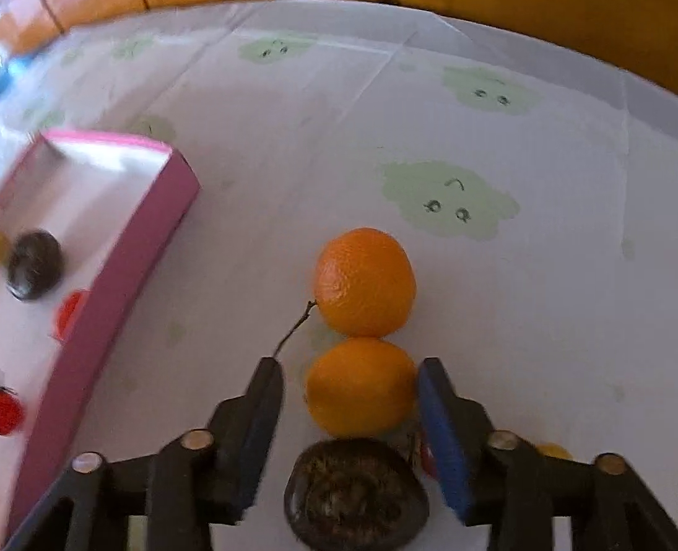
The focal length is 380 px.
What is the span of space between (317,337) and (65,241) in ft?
0.60

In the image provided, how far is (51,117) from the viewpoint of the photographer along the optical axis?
0.30m

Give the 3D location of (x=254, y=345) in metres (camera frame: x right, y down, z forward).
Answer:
(-0.037, 0.030, 0.161)

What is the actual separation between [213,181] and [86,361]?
121 millimetres

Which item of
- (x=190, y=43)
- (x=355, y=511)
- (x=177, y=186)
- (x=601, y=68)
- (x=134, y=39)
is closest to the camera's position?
(x=355, y=511)

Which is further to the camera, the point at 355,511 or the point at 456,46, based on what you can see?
the point at 456,46

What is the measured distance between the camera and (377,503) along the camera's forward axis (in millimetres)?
107

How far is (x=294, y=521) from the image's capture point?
10.7 cm

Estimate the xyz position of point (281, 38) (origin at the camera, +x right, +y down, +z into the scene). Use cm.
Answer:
(-4.9, -19.5, 26.9)

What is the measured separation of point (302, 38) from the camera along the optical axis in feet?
0.86

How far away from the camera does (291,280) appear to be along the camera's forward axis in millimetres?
172

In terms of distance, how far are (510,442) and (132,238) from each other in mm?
174

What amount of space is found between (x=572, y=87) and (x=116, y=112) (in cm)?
36.0

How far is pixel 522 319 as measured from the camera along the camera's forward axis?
0.486ft

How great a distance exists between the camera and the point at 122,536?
2.19 inches

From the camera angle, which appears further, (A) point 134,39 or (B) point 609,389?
(A) point 134,39

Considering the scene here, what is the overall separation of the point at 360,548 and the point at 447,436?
55 millimetres

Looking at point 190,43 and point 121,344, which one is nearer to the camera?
point 121,344

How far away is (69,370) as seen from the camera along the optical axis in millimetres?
142

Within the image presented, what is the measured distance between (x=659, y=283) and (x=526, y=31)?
0.24 meters

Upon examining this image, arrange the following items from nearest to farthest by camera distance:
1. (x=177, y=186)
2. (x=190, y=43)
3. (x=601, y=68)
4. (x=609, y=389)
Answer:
(x=609, y=389)
(x=177, y=186)
(x=601, y=68)
(x=190, y=43)

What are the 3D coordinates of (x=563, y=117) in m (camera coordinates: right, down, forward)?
(0.139, -0.098, 0.191)

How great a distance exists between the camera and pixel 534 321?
0.482ft
